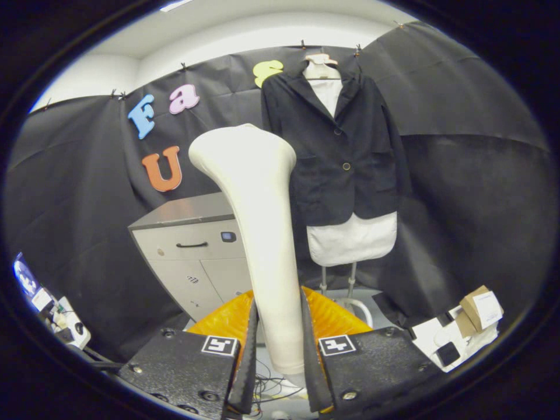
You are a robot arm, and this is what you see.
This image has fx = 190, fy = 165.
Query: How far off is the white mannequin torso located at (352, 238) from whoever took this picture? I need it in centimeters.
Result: Around 59.0 centimeters
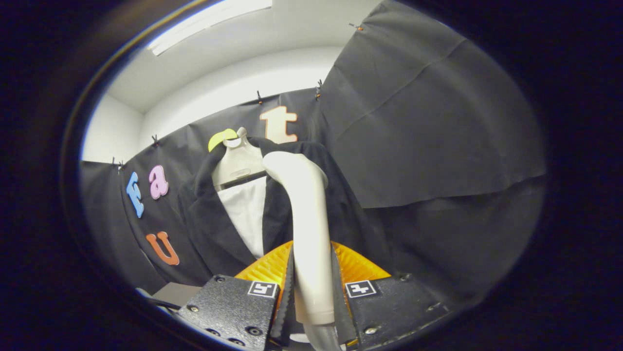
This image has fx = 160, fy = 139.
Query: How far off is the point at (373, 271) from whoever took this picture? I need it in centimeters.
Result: Around 8.2 centimeters
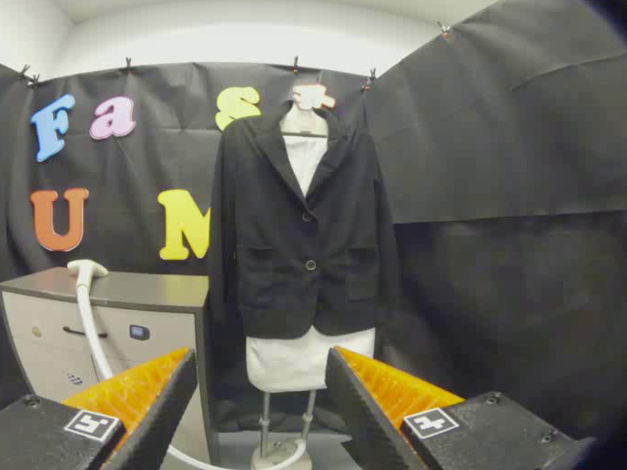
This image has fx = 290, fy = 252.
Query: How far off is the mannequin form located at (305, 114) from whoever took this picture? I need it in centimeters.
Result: Around 74.1 centimeters
